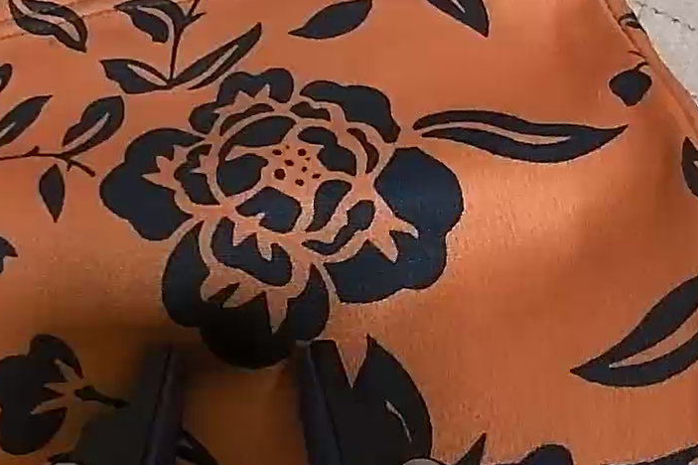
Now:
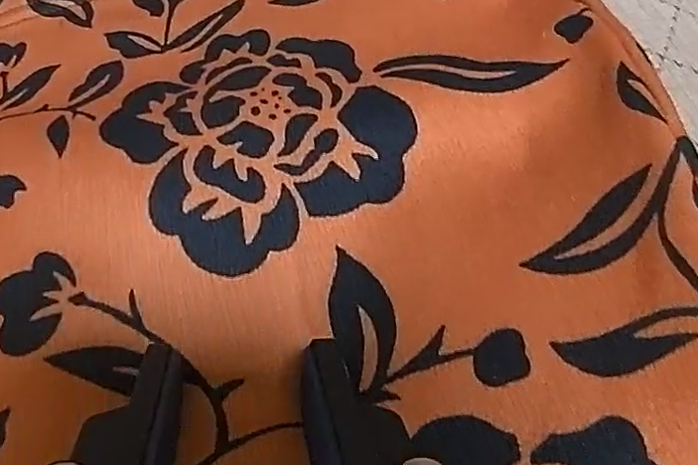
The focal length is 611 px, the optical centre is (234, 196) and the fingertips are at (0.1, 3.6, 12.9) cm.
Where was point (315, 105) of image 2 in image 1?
[348, 170]
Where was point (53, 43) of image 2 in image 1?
[42, 68]
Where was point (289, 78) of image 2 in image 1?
[317, 134]
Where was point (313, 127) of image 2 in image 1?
[346, 197]
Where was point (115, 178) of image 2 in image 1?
[121, 254]
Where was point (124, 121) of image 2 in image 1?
[128, 182]
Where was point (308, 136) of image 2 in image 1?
[340, 208]
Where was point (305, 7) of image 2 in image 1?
[331, 41]
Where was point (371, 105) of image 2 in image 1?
[411, 172]
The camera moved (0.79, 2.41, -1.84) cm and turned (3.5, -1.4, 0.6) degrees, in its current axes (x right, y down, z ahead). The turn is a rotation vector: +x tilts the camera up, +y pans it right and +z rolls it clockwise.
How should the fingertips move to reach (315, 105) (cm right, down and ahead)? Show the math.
In image 1: (348, 170)
Lens distortion: small
Corrected for the turn = (348, 170) rotated by (-3.5, 1.4, -0.6) degrees = (363, 206)
Parallax in y = 206 - 105 = 101 px
Pixels from centre = 206 - 196 = 10 px
Depth = (focal length * move down - pixels from centre * move ahead) / parallax = (611 * 2.41 - 10 * (-1.84)) / 101 = (1472.51 - (-18.4)) / 101 = 1490.91 / 101 = 14.8 cm
Right of the camera = (x - centre x) * depth / focal length = (315 - 234) * 14.8 / 611 = 2.0 cm
Down from the camera = (y - centre y) * depth / focal length = (105 - 196) * 14.8 / 611 = -2.2 cm
Offset = (right, down, depth) - fingertips = (2.0, -2.2, 14.8) - (0.1, 3.6, 12.9) = (1.9, -5.8, 1.9) cm
Is that point where the fingertips would close? no
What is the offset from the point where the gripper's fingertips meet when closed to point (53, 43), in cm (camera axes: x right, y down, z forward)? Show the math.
In image 1: (42, 68)
Lens distortion: small
Corrected for the turn = (42, 68) rotated by (-3.5, 1.4, -0.6) degrees = (59, 109)
Parallax in y = 109 - 43 = 66 px
Pixels from centre = 109 - 196 = -87 px
Depth = (focal length * move down - pixels from centre * move ahead) / parallax = (611 * 2.41 - (-87) * (-1.84)) / 66 = (1472.51 - 160.08) / 66 = 1312.43 / 66 = 19.9 cm
Right of the camera: about -6.2 cm
Down from the camera: about -5.2 cm
Offset = (right, down, depth) - fingertips = (-6.2, -5.2, 19.9) - (0.1, 3.6, 12.9) = (-6.3, -8.8, 7.0) cm
Is that point where the fingertips would close? no
